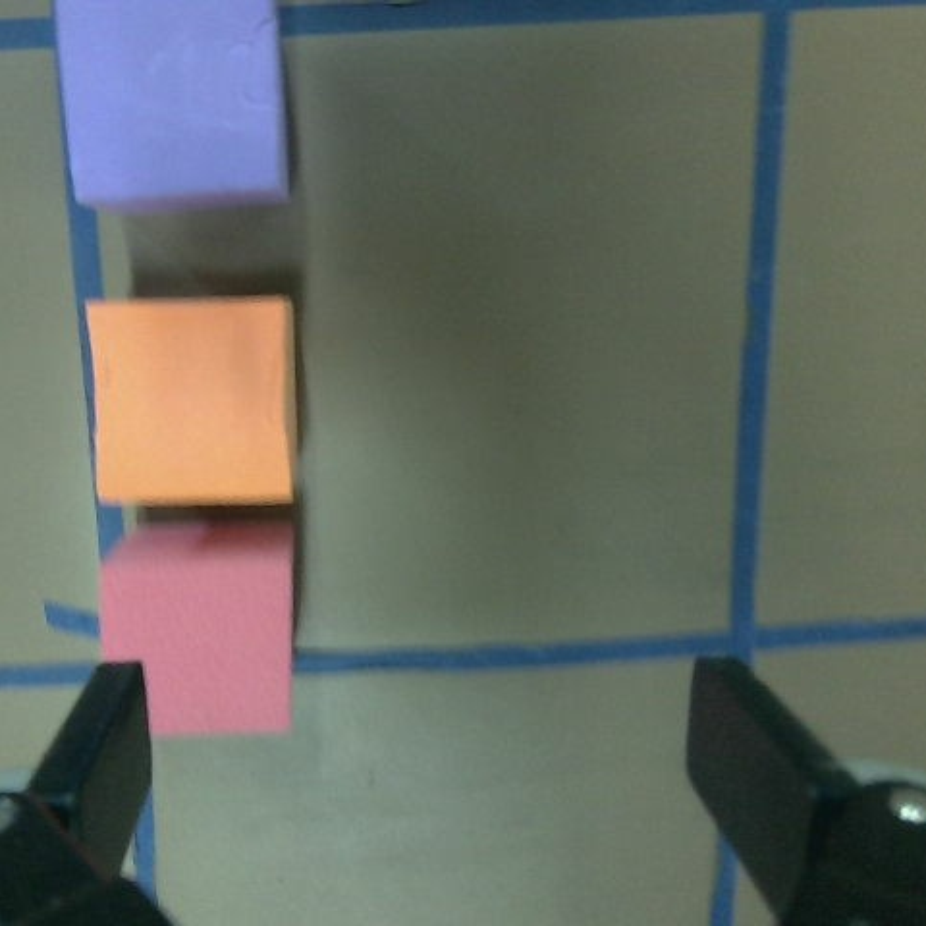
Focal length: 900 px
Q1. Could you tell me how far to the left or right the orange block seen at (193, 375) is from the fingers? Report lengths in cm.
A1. 6.3 centimetres left

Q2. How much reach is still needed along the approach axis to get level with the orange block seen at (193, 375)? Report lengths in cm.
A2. 12.4 centimetres

